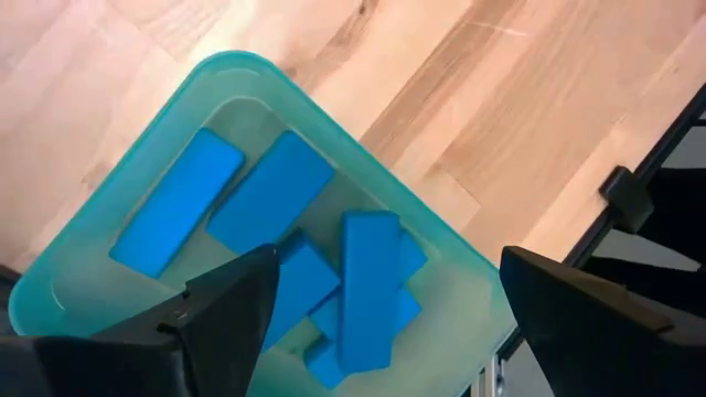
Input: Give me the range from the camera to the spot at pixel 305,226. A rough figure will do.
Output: approximately 21 cm
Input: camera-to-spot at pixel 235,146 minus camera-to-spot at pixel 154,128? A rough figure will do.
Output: approximately 7 cm
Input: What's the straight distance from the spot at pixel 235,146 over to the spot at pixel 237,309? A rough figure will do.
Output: approximately 12 cm
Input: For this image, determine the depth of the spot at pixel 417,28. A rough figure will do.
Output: approximately 20 cm
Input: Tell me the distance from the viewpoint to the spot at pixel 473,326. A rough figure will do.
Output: approximately 20 cm
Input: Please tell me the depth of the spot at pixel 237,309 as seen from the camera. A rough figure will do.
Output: approximately 8 cm
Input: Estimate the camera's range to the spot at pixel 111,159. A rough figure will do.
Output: approximately 17 cm
